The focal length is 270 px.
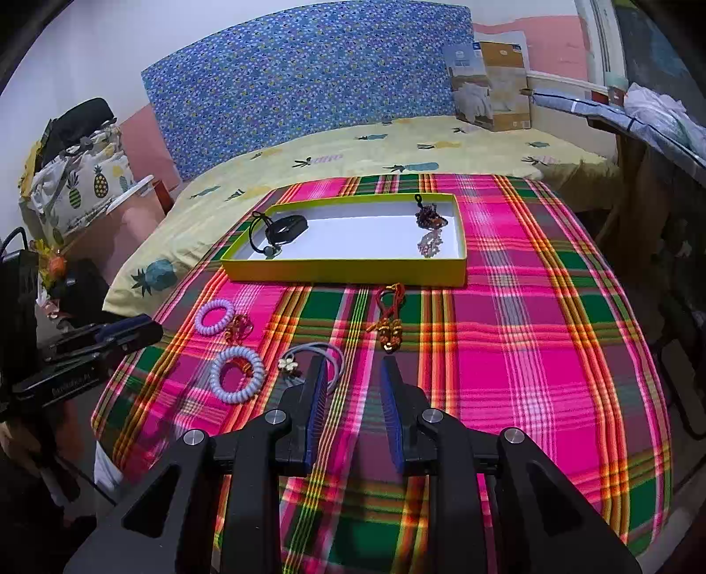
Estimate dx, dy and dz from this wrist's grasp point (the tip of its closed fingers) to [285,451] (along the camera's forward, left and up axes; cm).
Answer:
(-6.4, 1.9, -0.7)

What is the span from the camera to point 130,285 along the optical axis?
61.0 centimetres

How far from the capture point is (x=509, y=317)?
211mm

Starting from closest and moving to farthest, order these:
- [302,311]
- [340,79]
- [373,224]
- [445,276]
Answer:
[445,276] < [302,311] < [373,224] < [340,79]

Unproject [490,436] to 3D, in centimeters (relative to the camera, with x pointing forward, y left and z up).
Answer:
(7.0, -4.5, -4.5)

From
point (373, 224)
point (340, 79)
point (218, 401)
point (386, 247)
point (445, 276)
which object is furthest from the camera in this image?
point (340, 79)

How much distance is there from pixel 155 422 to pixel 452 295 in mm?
308

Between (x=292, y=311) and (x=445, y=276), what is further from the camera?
(x=292, y=311)

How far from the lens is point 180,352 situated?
24.8 centimetres

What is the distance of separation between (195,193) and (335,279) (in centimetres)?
113.8

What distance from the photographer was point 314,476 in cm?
14.6

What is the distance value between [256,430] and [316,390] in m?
0.029

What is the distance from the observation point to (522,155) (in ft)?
2.441

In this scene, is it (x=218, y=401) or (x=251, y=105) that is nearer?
(x=218, y=401)

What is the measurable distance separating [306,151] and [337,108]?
40.9 cm

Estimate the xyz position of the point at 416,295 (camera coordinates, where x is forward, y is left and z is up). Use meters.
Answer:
(0.250, -0.061, 0.001)

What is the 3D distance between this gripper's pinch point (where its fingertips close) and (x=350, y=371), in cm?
7.9

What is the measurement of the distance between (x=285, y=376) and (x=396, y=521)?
137 mm

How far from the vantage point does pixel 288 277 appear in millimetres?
290

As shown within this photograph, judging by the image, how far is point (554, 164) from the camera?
64.7 centimetres

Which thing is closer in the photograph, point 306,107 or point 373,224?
point 373,224

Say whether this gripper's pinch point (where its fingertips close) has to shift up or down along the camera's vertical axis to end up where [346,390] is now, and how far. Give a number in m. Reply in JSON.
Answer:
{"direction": "down", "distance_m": 0.033}

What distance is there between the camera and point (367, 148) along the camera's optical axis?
984 mm

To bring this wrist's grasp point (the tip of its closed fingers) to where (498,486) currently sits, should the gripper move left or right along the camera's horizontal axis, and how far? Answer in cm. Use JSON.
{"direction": "right", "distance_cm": 4.1}

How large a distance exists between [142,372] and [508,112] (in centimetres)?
167.3

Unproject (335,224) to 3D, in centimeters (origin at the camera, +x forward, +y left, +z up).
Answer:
(37.7, 2.3, 10.2)

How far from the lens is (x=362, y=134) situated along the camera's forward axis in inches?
48.16
